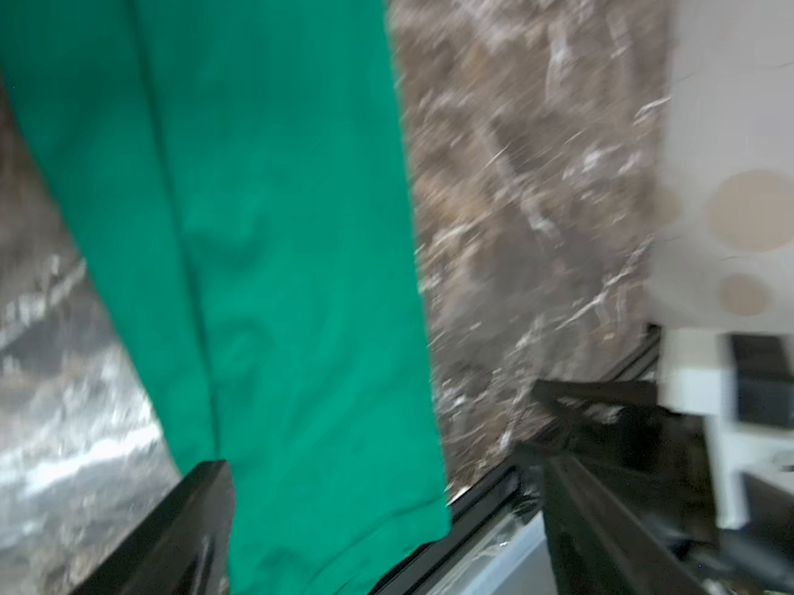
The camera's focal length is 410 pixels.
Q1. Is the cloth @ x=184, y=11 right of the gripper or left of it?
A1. left

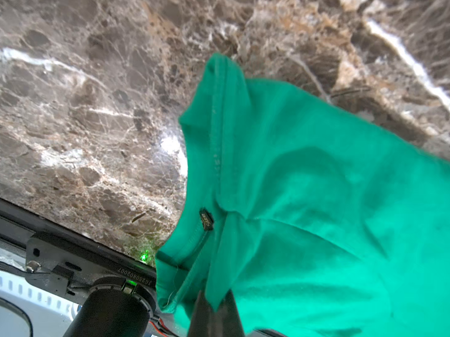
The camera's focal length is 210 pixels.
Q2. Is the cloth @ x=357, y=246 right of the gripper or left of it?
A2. right

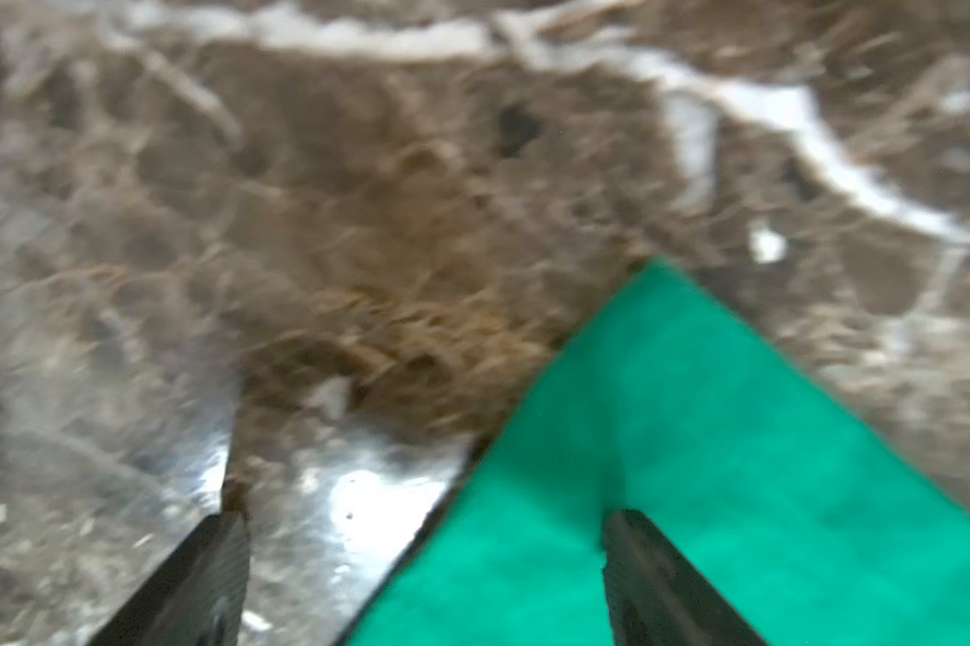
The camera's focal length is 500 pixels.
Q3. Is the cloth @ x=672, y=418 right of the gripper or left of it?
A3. right

